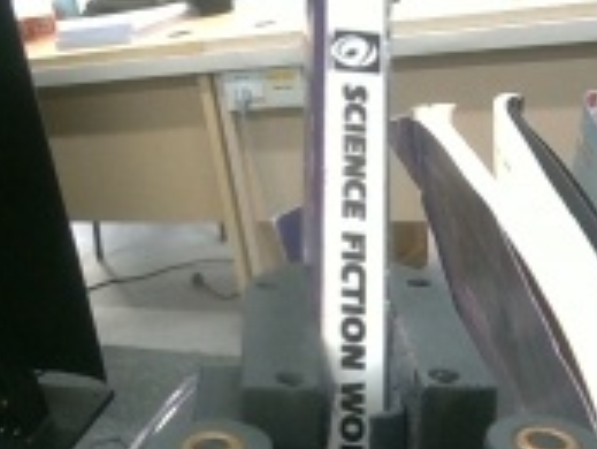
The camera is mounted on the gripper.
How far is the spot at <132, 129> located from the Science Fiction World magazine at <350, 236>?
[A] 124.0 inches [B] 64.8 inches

B

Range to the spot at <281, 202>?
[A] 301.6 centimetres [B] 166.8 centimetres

B

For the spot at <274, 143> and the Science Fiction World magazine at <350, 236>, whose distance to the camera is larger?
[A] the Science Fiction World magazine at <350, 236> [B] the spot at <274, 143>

B

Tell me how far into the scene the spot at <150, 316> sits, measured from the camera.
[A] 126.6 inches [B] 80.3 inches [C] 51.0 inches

B

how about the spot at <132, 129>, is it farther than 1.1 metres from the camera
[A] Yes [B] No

A

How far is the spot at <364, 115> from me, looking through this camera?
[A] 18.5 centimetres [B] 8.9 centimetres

B

